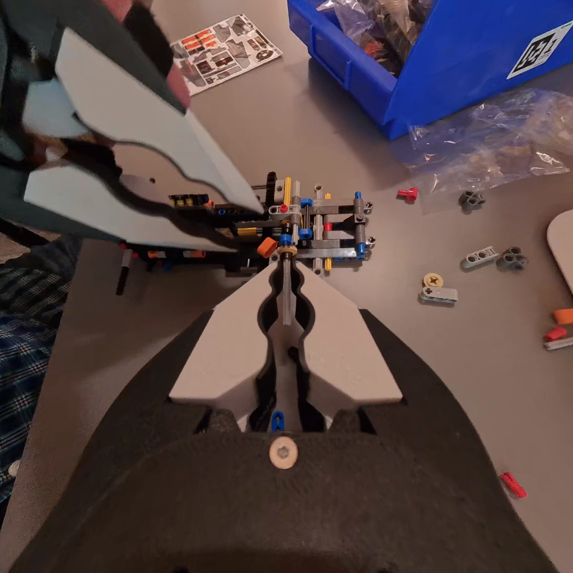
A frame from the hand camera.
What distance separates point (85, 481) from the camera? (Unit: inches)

1.9 in.

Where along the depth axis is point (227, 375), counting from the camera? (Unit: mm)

69 mm.

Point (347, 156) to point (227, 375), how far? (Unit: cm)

23.7 cm.

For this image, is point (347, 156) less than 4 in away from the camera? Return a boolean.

False

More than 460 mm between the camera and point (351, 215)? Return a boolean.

False

